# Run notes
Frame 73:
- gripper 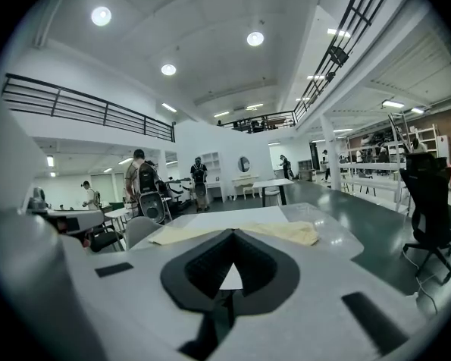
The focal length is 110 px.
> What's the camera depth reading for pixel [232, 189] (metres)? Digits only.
4.39
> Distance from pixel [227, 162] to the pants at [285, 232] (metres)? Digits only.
3.98
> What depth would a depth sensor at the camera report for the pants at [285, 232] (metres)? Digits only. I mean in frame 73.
0.50
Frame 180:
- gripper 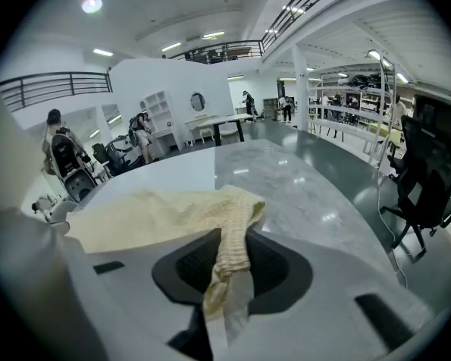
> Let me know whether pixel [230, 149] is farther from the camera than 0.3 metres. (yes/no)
yes
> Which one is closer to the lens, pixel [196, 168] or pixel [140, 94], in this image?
pixel [196, 168]
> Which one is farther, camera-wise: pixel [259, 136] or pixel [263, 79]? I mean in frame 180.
pixel [263, 79]
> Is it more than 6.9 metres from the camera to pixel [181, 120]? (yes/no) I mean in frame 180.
no
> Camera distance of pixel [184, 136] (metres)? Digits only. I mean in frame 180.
3.55
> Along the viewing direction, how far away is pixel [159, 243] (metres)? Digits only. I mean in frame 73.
0.59
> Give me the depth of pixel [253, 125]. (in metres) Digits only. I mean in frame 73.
5.64
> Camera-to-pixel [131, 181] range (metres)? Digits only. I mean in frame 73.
1.49
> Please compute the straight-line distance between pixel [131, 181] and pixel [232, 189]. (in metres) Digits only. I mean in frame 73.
3.36
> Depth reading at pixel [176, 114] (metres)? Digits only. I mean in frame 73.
6.98
